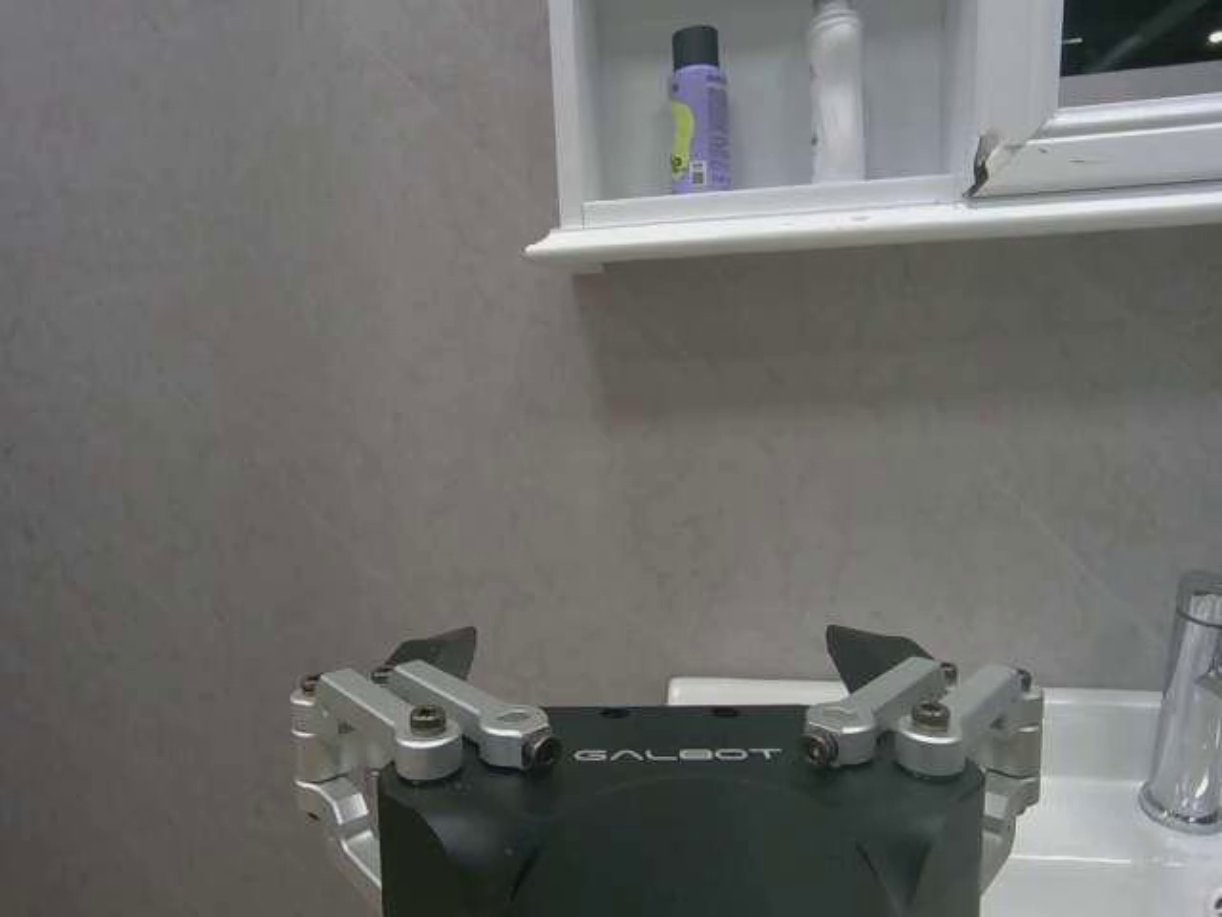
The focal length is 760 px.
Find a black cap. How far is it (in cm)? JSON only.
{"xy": [695, 48], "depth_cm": 54.1}
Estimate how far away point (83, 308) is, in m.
0.75
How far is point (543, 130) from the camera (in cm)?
63.6
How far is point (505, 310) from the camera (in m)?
0.67
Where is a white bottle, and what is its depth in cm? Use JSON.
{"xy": [833, 90], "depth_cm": 53.3}
